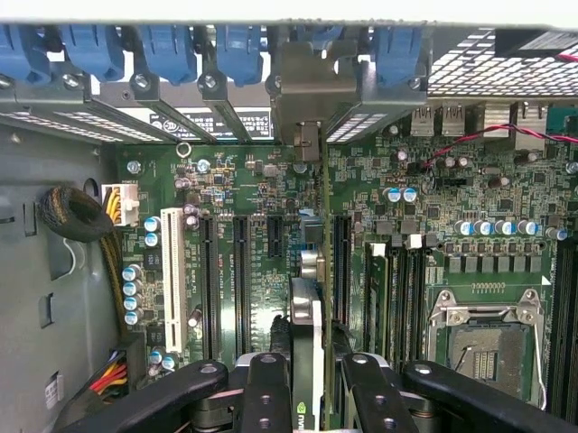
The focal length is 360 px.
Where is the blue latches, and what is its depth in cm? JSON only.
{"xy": [172, 50], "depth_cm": 9.1}
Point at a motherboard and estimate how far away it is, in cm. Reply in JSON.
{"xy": [433, 181], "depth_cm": 21.7}
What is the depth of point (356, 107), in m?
0.11
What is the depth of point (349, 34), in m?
0.10
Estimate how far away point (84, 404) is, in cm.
17.1
